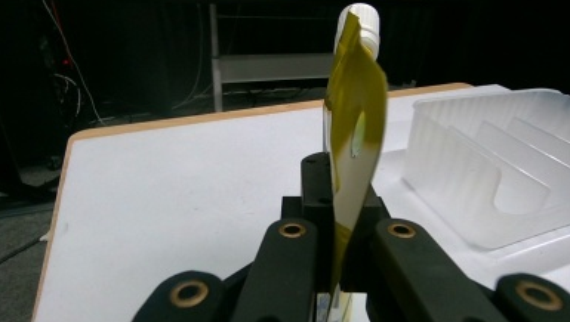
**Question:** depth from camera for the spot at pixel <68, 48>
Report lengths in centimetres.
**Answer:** Its depth is about 158.3 cm.

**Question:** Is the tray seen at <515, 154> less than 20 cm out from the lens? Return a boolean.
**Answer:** False

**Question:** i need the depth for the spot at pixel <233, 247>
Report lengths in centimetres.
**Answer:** That's 27.7 cm.

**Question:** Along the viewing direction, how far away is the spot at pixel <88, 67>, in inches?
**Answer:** Close to 65.7 in.

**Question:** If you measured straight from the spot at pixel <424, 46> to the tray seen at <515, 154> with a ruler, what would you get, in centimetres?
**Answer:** Straight line: 131.7 cm.

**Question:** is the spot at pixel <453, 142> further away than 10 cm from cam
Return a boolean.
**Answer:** True

